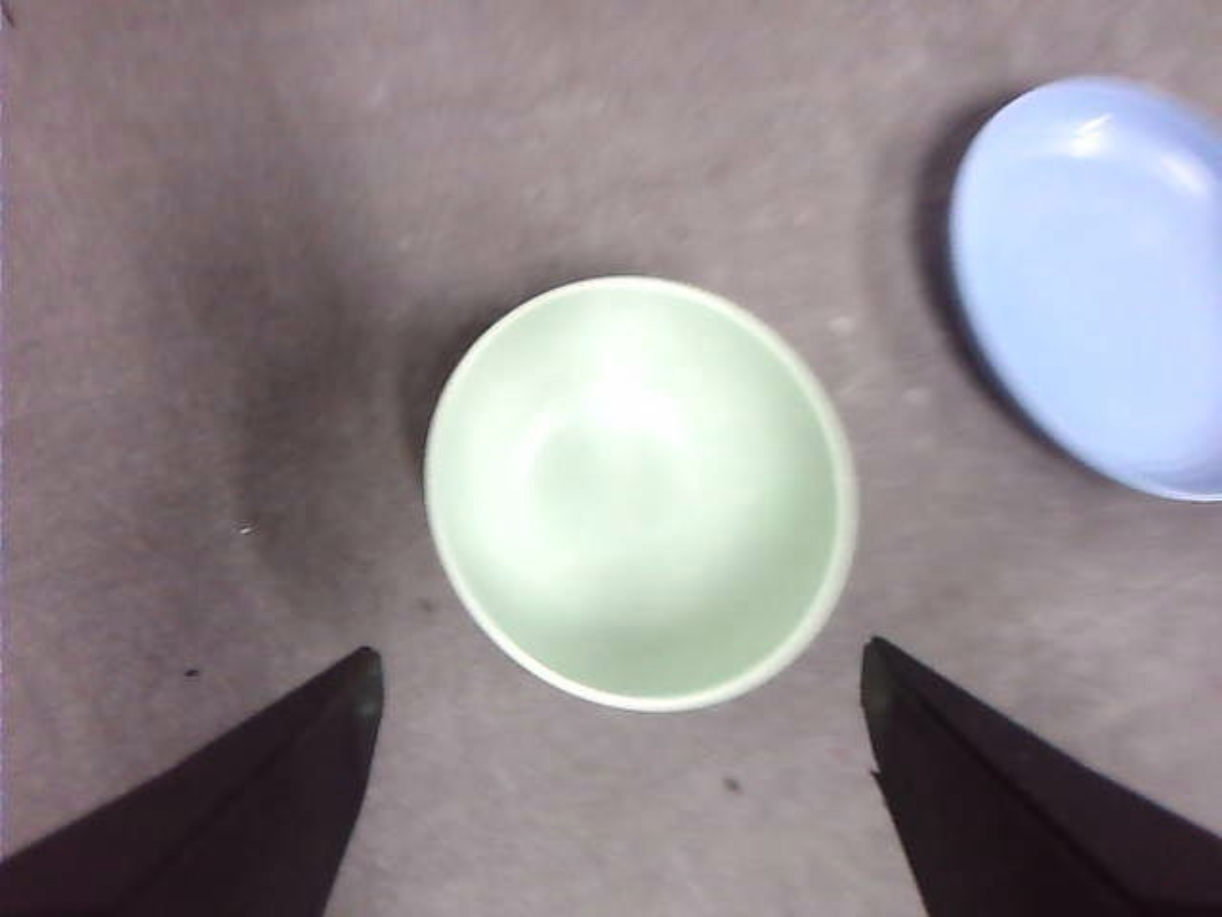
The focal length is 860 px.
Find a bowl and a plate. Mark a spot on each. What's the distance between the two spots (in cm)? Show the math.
Bowl: pixel (640, 486), depth ≈ 32.2 cm
Plate: pixel (1110, 270), depth ≈ 40.3 cm
Offset in the image plane ≈ 23.9 cm
Depth offset = 40.3 - 32.2 = 8.1 cm
Straight-line distance = √(offset in the image plane² + depth offset²) = √(23.9² + 8.1²) = 25.2 cm
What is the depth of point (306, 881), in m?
0.10
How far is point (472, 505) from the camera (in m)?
0.28
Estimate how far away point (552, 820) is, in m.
0.29
